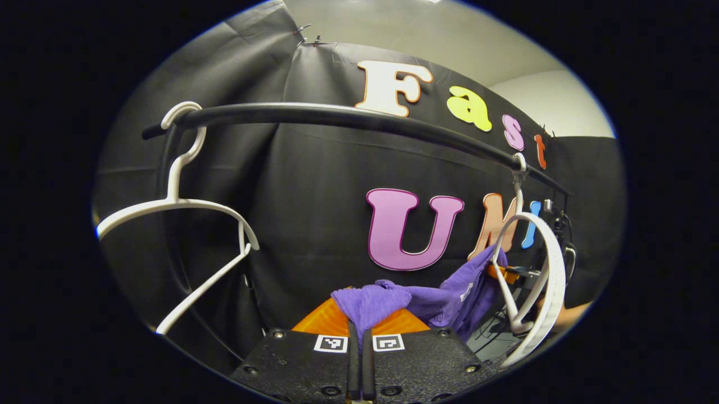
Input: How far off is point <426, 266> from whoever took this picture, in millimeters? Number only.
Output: 537
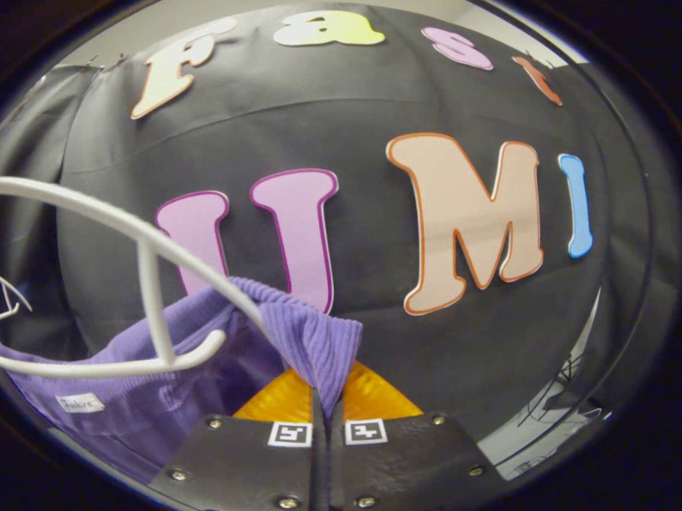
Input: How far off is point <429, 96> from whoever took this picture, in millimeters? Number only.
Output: 326
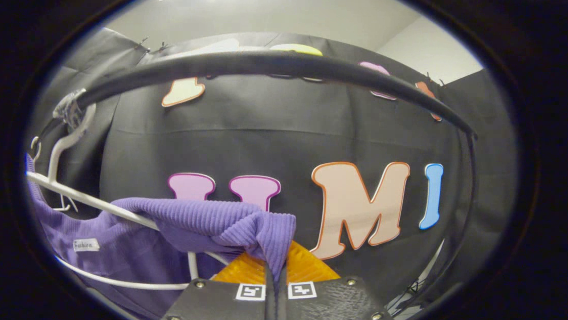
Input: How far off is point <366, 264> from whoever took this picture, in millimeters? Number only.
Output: 378
